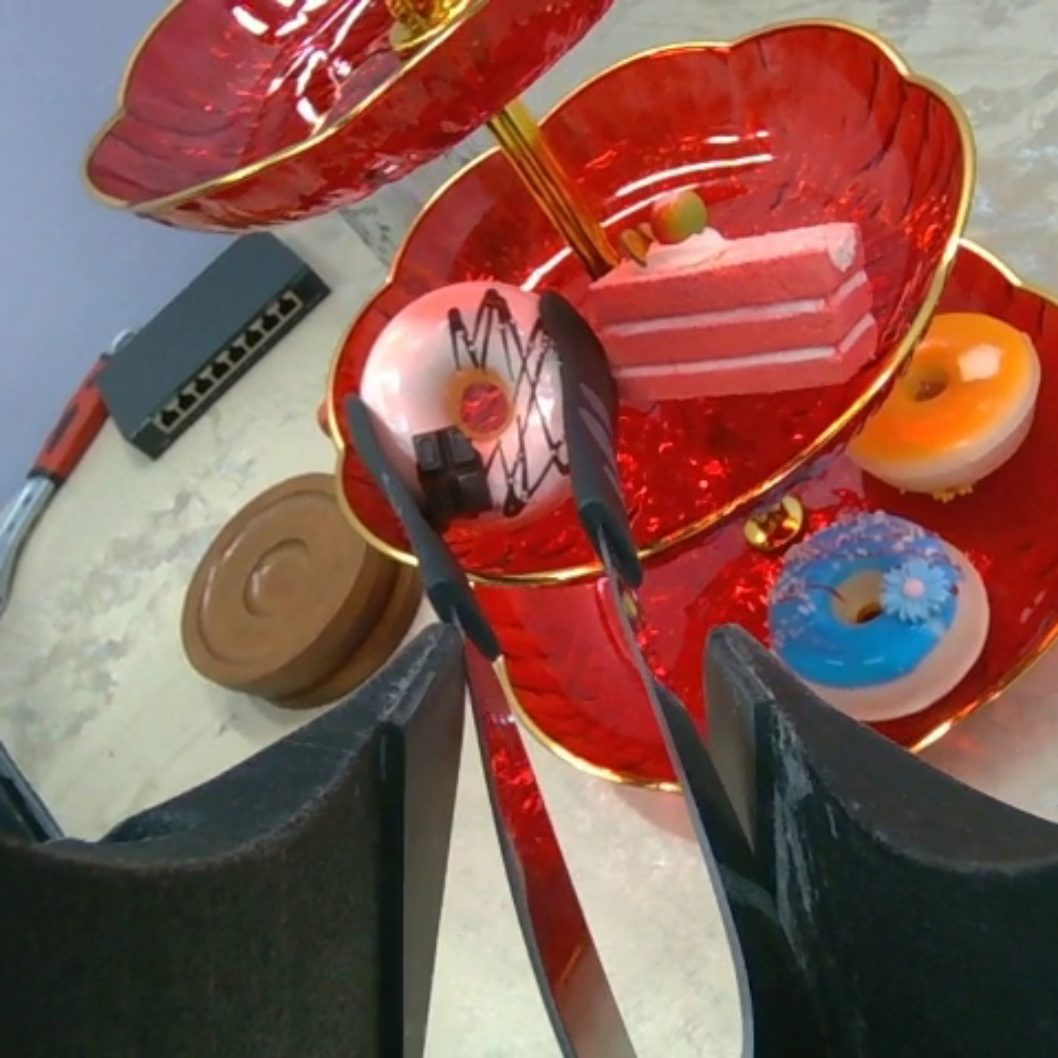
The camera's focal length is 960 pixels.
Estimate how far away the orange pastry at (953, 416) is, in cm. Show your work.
Actual span ~ 5.8 cm
Edges: (904, 490), (1013, 328)
Span in pixels = sqrt((1013 - 904)**2 + (490 - 328)**2) = 195 px
Distance from the camera = focal length * actual span / span in pixels = 960 * 5.8 / 195 = 28.6 cm
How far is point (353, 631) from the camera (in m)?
0.416
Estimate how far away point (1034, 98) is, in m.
0.429
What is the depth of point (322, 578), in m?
0.427
